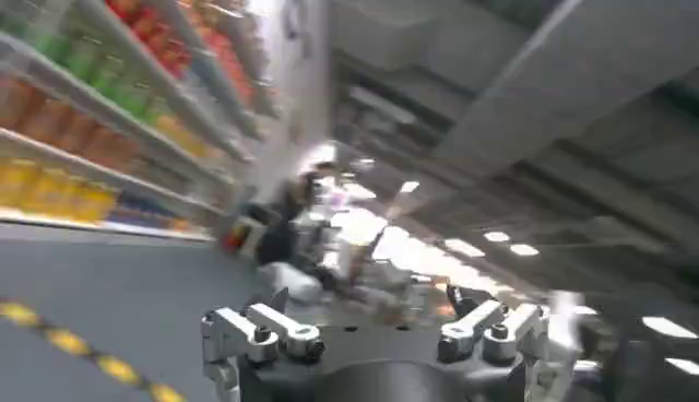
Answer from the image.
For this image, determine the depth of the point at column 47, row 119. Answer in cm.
Looks like 163 cm.
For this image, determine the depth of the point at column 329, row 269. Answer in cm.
Looks like 475 cm.
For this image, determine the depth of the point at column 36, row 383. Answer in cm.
Looks like 92 cm.
